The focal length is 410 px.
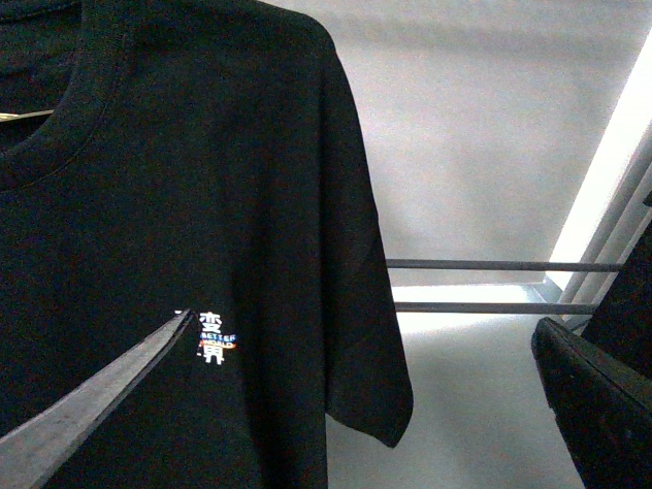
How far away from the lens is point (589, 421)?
0.263ft

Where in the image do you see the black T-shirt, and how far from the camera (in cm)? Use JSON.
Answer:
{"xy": [202, 183], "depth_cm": 25.2}

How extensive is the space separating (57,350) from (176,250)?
0.108 meters

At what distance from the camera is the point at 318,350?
322 millimetres

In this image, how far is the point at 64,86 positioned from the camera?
0.791 ft

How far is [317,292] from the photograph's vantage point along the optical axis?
303 millimetres

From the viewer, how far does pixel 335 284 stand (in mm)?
313

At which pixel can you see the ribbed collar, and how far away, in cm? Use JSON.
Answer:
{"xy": [67, 132], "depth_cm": 22.4}

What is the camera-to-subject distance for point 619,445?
0.241 ft

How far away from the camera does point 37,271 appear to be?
0.832ft

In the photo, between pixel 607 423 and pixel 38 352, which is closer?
pixel 607 423

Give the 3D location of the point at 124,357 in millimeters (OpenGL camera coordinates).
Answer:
(-38, -21, -76)

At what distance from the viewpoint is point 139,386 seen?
72 millimetres

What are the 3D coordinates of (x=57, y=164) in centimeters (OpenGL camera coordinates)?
(-15.2, 4.5, -23.0)

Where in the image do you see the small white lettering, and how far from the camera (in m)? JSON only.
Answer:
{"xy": [214, 340], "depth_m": 0.290}

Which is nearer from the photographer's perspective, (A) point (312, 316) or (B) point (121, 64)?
(B) point (121, 64)

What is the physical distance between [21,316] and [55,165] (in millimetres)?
104

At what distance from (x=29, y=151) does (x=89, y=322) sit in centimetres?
11.1

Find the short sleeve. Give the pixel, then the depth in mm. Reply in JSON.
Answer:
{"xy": [356, 256], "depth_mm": 308}

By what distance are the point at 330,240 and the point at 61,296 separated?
181 mm
